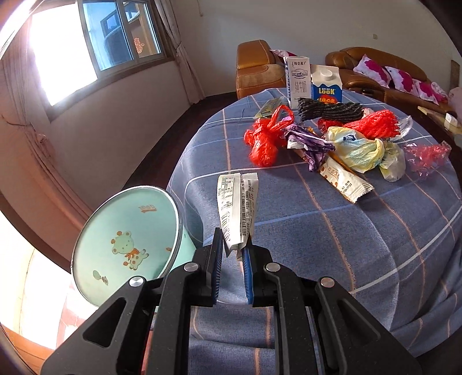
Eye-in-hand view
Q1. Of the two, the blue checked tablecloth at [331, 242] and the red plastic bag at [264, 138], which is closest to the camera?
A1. The blue checked tablecloth

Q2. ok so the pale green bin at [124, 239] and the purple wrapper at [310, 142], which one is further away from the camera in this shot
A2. The pale green bin

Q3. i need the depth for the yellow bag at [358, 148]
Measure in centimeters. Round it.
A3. 19 cm

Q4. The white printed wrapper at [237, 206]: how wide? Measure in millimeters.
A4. 26 mm

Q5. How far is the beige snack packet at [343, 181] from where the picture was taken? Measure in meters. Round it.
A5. 0.18 m

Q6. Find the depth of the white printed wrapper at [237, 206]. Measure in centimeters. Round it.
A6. 12 cm

